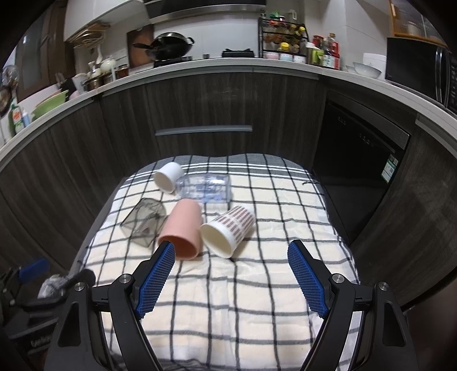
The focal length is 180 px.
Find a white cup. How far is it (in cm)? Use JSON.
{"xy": [165, 178], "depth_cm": 41.4}
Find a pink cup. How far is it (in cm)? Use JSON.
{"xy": [181, 228], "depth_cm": 27.9}
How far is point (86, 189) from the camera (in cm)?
79.5
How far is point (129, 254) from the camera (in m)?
0.307
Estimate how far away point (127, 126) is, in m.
0.926
